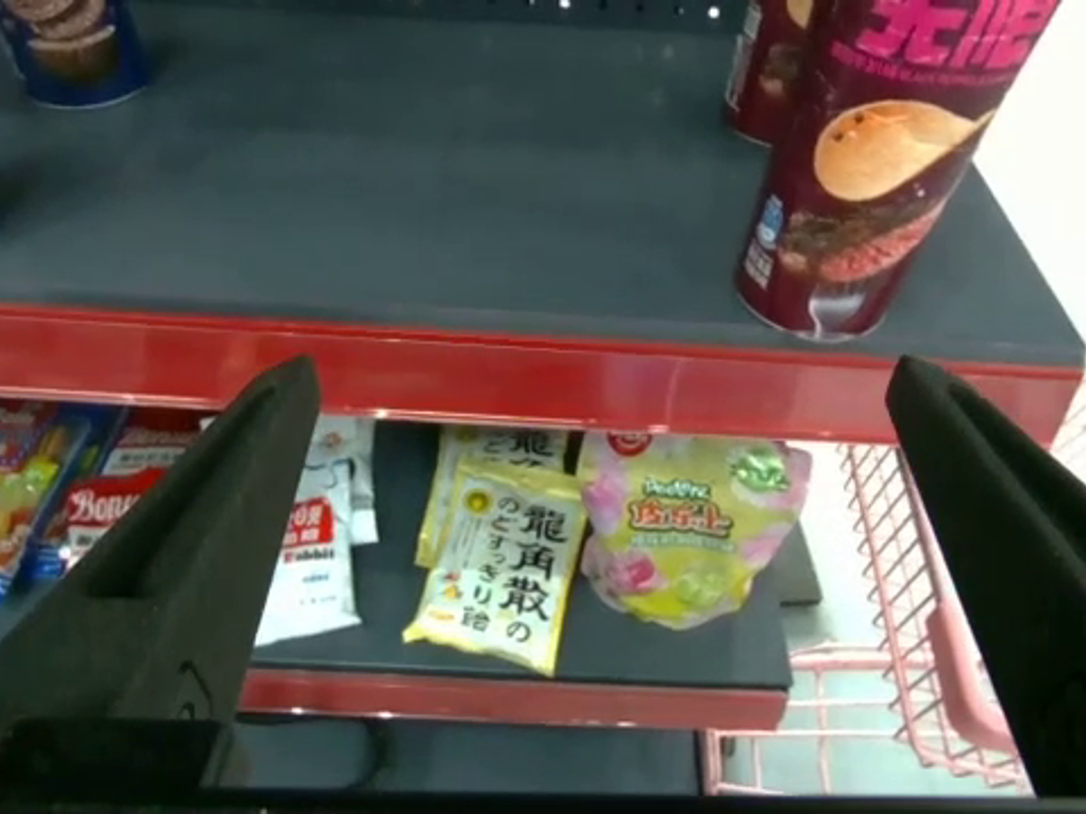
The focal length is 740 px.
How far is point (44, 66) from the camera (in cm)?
37.3
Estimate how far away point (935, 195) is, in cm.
25.2
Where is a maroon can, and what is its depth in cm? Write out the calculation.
Position in the image: (874, 157)
Edge pixels: (789, 93), (954, 184)
Size in the image = √((954 − 789)² + (184 − 93)²) = 188 px
Real size ≈ 6.3 cm
Depth = focal length × real size ÷ size in the image = 740 × 6.3 ÷ 188 = 24.8 cm
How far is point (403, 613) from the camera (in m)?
0.649
